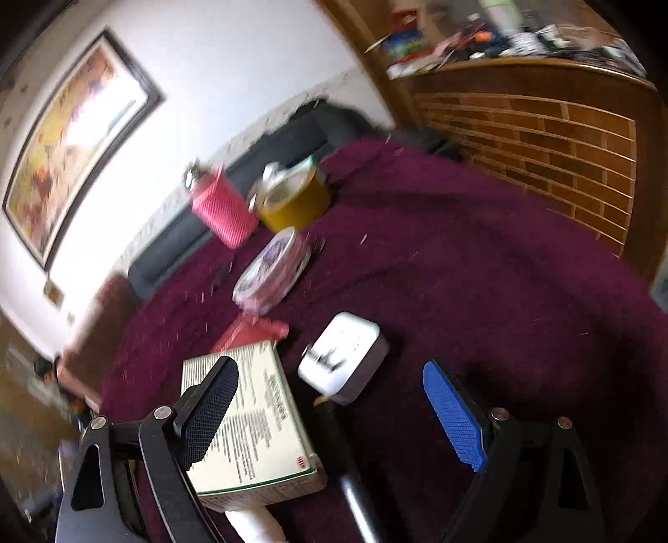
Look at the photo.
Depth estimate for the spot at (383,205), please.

27.8 centimetres

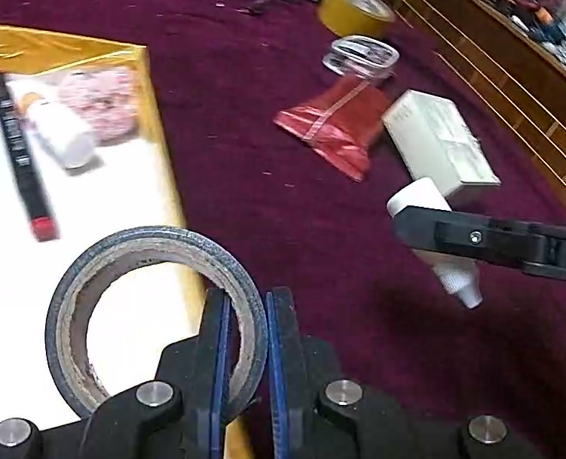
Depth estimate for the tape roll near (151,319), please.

21.4 centimetres

